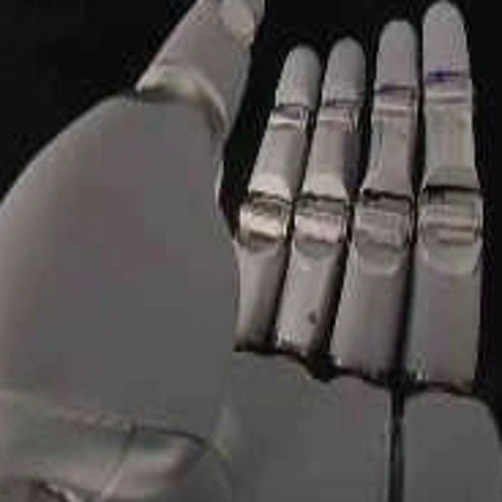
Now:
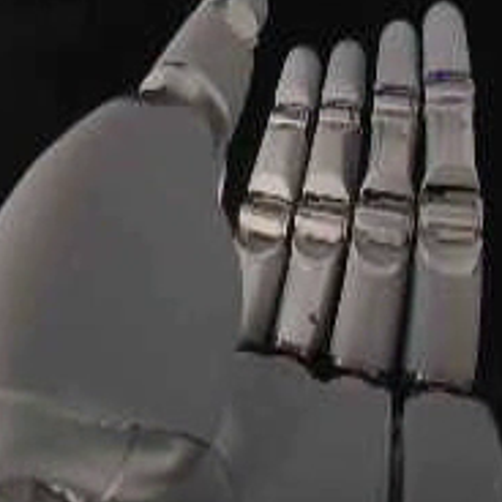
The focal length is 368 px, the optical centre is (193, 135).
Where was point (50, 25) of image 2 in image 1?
[51, 23]
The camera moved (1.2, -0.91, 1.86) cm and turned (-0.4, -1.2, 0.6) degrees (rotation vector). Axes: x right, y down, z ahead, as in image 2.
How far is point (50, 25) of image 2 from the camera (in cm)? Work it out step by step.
Same point in image 1: (51, 23)
Lens distortion: too large to triangulate
Estimated depth ≈ 77.5 cm
